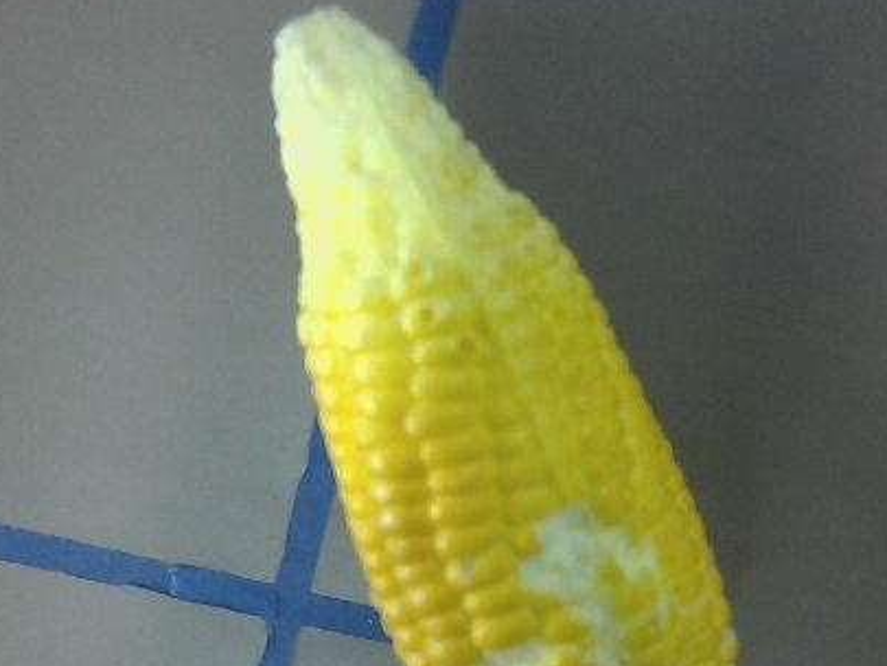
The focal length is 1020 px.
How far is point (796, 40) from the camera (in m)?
0.261
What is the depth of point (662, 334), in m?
0.272
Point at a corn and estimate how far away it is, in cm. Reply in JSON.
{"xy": [526, 529], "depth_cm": 11.9}
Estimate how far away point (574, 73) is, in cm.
25.9
